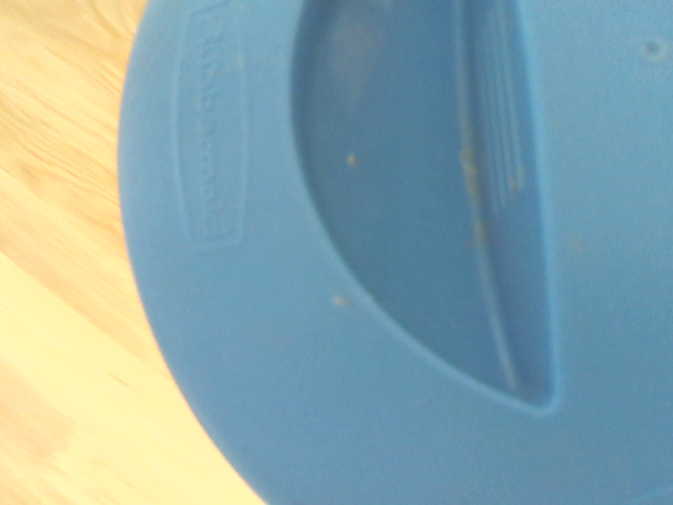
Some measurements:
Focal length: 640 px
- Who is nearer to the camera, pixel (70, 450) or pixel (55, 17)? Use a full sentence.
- Between pixel (70, 450) and pixel (55, 17), the one that comes first in depth is pixel (70, 450).
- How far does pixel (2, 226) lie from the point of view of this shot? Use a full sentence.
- Pixel (2, 226) lies at roughly 492mm from the camera.
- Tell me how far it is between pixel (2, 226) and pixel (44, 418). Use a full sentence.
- A string stretched from pixel (2, 226) to pixel (44, 418) would measure 149mm.
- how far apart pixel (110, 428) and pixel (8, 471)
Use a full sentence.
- The actual distance between pixel (110, 428) and pixel (8, 471) is close to 77mm.
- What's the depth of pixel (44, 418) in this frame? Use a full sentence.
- The depth at pixel (44, 418) is 463mm.
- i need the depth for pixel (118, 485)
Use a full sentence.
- Pixel (118, 485) is at a depth of 452mm.
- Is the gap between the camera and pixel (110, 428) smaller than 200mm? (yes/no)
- No
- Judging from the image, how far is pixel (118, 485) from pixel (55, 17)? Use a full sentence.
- From pixel (118, 485) to pixel (55, 17) it is 378mm.
